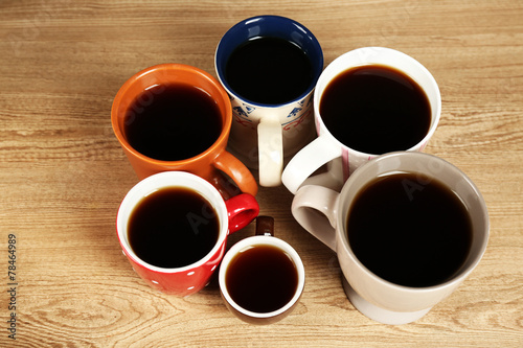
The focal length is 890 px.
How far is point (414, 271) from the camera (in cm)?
56.8
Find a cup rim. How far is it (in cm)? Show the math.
Pixel: (370, 273)
Opposite edges: (339, 193), (482, 255)
Apparent span = sqrt((482 - 339)^2 + (255 - 193)^2) = 156 px
True span ≈ 9.5 cm
Depth = focal length * true span / apparent span = 890 * 9.5 / 156 = 54.2 cm
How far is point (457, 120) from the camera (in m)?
0.708
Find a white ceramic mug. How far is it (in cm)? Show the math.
Pixel: (355, 273)
Opposite edges: (294, 216), (484, 250)
Apparent span = sqrt((484 - 294)^2 + (250 - 216)^2) = 193 px
True span ≈ 12.6 cm
Depth = focal length * true span / apparent span = 890 * 12.6 / 193 = 58.1 cm
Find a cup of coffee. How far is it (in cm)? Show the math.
Pixel: (399, 233)
Opposite edges: (294, 216), (486, 241)
Apparent span = sqrt((486 - 294)^2 + (241 - 216)^2) = 194 px
True span ≈ 12.7 cm
Depth = focal length * true span / apparent span = 890 * 12.7 / 194 = 58.3 cm
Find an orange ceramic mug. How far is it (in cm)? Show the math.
Pixel: (192, 164)
Opposite edges: (127, 80), (254, 194)
Apparent span = sqrt((254 - 127)^2 + (194 - 80)^2) = 171 px
True span ≈ 12.2 cm
Depth = focal length * true span / apparent span = 890 * 12.2 / 171 = 63.5 cm
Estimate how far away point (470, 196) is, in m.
0.573
